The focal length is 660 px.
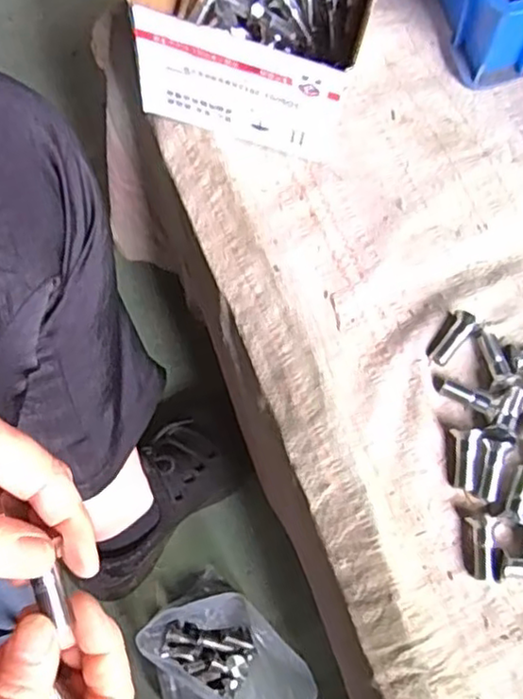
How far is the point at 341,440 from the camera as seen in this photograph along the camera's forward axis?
1.255 ft

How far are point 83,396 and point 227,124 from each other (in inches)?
8.13

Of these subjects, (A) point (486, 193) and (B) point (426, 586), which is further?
(A) point (486, 193)

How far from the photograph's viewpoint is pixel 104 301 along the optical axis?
432mm

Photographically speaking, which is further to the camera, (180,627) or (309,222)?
(180,627)

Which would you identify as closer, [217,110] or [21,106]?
[21,106]

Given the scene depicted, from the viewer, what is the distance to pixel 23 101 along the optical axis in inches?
14.37

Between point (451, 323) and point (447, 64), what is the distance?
0.207m

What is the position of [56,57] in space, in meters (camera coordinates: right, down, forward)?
(-0.262, -0.371, 0.871)

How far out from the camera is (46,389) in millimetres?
443

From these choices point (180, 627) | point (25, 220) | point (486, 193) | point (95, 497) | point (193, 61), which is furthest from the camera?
point (180, 627)

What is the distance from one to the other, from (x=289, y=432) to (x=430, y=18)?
331mm

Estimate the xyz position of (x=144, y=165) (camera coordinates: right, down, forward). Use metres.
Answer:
(-0.103, -0.162, 0.598)

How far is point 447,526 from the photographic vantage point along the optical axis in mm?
375

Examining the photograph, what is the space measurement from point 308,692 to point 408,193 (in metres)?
0.349

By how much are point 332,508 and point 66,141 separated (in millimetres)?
263

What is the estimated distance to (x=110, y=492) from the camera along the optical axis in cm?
53.6

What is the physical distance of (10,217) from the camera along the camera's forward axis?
0.353 m

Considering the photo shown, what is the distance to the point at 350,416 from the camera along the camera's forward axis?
0.387 metres

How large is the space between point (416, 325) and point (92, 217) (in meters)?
0.210

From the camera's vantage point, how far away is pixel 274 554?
649 millimetres

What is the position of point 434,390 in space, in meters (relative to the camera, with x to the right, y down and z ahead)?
(0.105, 0.025, 0.400)

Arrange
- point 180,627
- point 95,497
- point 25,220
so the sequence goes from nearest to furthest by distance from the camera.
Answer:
1. point 25,220
2. point 95,497
3. point 180,627
